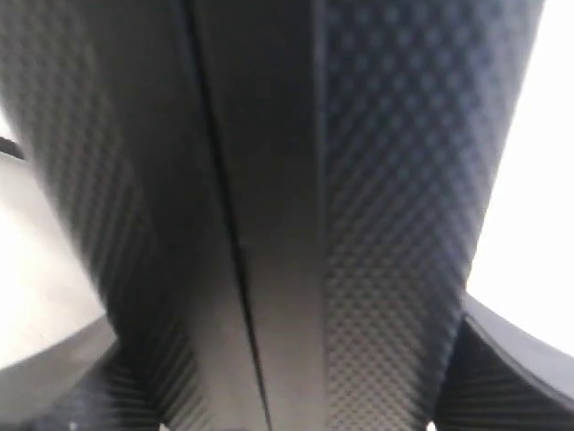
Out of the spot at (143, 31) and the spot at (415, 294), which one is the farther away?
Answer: spot at (415, 294)
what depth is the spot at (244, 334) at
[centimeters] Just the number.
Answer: 6.7
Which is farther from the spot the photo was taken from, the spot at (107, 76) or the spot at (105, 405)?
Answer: spot at (105, 405)
